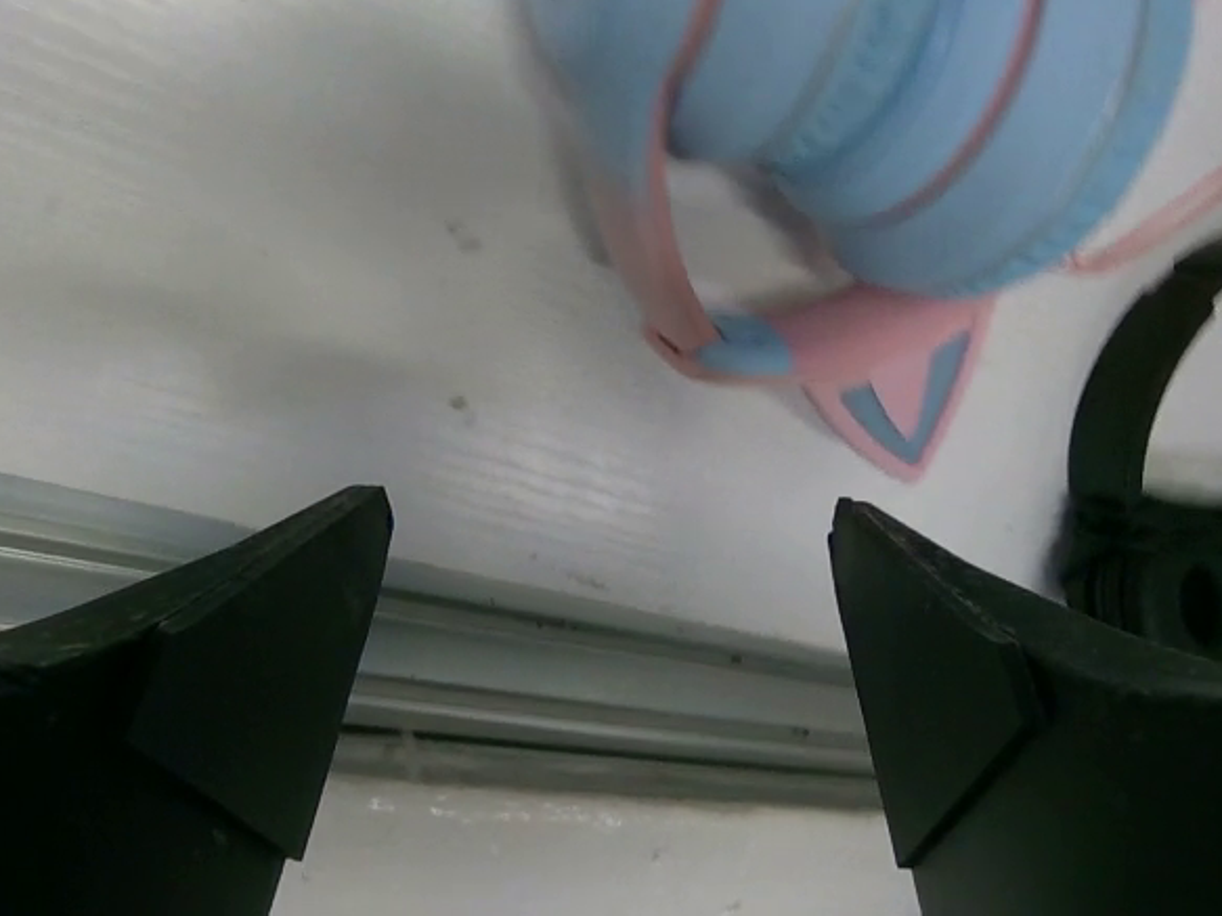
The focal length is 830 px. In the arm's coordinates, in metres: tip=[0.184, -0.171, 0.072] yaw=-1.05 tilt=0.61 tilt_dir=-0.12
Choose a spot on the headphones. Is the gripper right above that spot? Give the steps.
Headphones: at (952, 82)
Spot straight below the gripper: (511, 390)
Offset right in the image ≈ 0.060 m
Offset up in the image ≈ 0.073 m
Image right, in the arm's axes = (cos(yaw), sin(yaw)) = (cos(-1.05), sin(-1.05)) = (0.498, -0.867)
Image up, in the arm's axes = (-sin(yaw), cos(yaw)) = (0.867, 0.498)
Move = offset right × image right + offset up × image up = 0.060 × (0.498, -0.867) + 0.073 × (0.867, 0.498) = (0.093, -0.016) m
New position = tip + move = (0.184, -0.171) + (0.093, -0.016) = (0.277, -0.187) m
Distance to move = √(0.093² + (-0.016)²) = 0.094 m
Lined up (within 0.02 m)? 0.094 ≥ 0.02, so no
